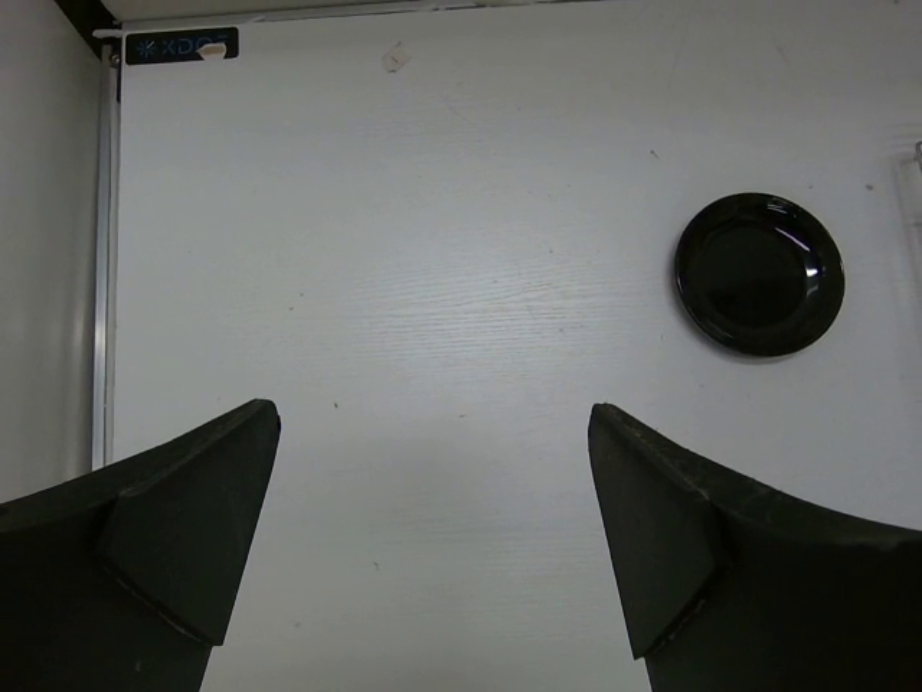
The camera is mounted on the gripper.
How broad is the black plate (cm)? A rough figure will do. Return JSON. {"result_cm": 15}
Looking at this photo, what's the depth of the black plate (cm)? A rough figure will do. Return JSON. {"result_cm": 51}
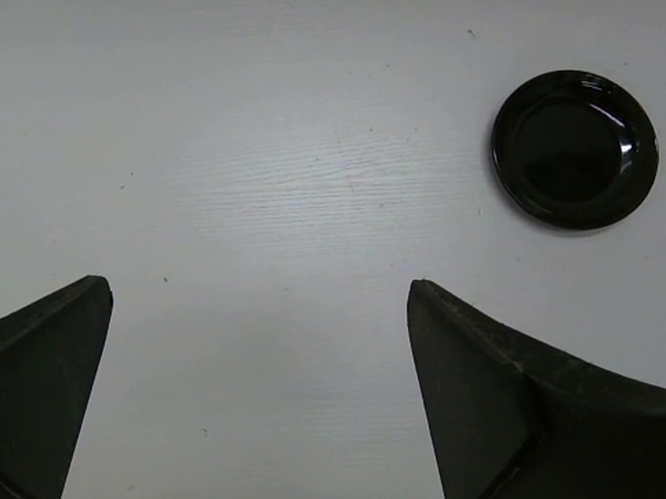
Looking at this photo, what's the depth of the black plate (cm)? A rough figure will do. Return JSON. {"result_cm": 50}
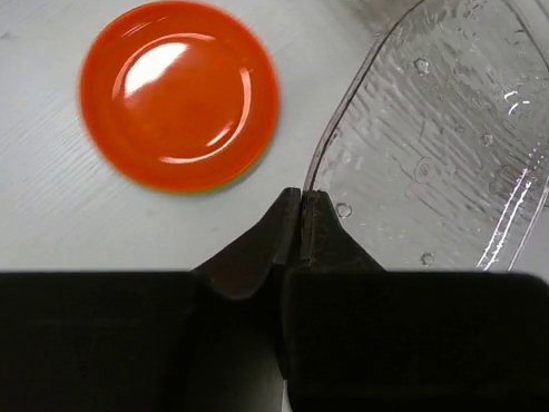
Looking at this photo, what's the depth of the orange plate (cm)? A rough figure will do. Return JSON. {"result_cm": 36}
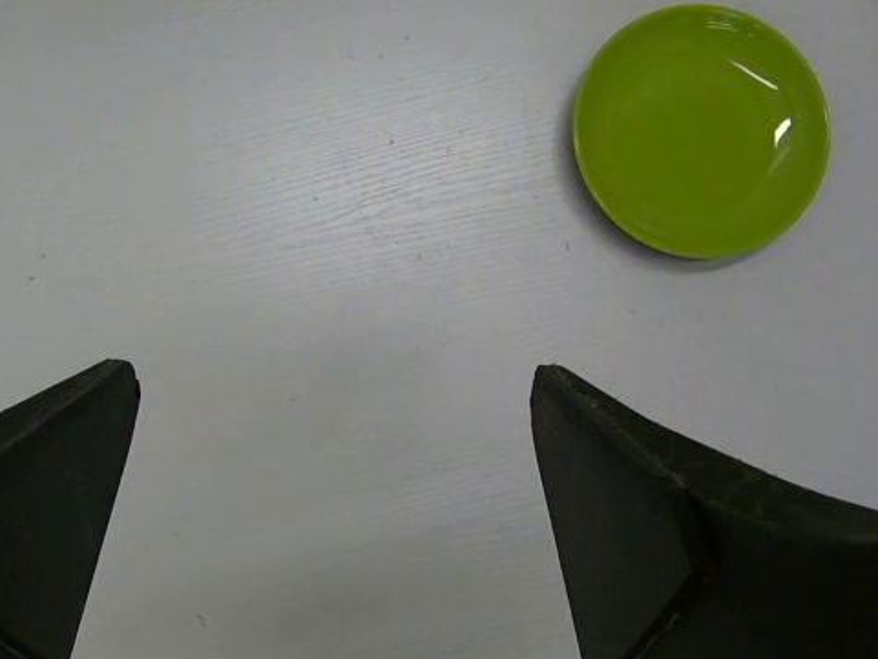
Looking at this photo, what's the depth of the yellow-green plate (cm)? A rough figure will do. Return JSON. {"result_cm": 43}
